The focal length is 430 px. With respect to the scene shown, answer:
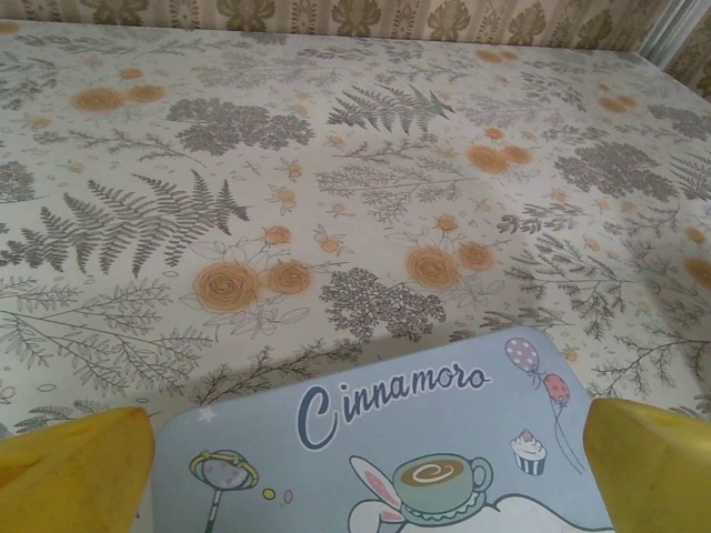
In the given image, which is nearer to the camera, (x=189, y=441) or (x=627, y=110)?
(x=189, y=441)

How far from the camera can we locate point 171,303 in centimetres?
26.3

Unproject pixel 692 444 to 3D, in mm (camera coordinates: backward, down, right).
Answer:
(-69, 29, 54)

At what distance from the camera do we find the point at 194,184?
0.33 metres

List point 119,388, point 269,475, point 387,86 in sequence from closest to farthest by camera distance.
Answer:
point 269,475
point 119,388
point 387,86

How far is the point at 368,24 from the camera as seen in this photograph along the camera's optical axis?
22.67 inches

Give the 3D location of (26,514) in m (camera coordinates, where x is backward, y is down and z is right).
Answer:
(-0.062, 0.036, -0.048)

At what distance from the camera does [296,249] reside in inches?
12.22

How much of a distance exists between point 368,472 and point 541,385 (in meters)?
0.09

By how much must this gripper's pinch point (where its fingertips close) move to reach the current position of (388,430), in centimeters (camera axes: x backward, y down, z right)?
(-6.7, 2.6, 0.9)

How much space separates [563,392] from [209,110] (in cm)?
37.3

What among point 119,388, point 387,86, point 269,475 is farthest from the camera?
point 387,86

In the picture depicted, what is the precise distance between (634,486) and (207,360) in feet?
0.71

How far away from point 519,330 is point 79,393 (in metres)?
0.22

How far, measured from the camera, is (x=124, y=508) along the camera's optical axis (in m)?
0.09

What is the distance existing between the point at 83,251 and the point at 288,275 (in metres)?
0.13

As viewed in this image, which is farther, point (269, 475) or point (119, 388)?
point (119, 388)

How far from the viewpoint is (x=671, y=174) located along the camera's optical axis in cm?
48.9

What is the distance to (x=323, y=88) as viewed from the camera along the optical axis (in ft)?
1.53

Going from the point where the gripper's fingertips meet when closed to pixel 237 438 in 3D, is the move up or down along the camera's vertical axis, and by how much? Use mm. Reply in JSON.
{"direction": "down", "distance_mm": 25}

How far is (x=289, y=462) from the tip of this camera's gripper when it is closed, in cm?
6.7

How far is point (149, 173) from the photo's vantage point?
0.33m

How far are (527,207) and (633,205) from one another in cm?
12.7

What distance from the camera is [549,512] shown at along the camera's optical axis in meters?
0.15

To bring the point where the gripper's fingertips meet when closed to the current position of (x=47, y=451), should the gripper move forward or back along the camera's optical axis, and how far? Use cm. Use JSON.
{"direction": "back", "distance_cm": 2.1}

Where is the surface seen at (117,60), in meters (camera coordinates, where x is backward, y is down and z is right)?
(-0.429, -0.207, -0.242)

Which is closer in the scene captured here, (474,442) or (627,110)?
(474,442)
